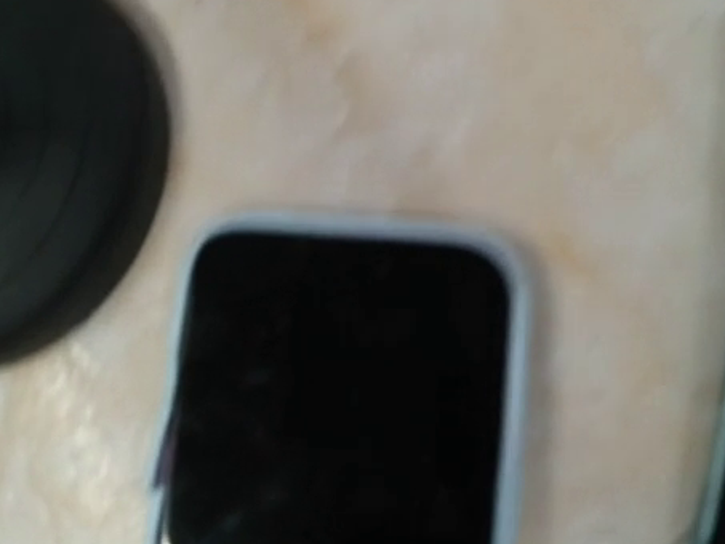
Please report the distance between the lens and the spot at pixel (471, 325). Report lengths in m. I'd say 0.167 metres.
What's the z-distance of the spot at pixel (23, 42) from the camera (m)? The spot at pixel (23, 42) sits about 0.183 metres away.
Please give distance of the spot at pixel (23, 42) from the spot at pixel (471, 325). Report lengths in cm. Best guess: 12.4 centimetres.
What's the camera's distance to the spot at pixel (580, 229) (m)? 0.178 metres, roughly.
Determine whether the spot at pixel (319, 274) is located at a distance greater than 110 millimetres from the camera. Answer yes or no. Yes.
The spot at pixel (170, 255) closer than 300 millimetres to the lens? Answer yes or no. Yes.
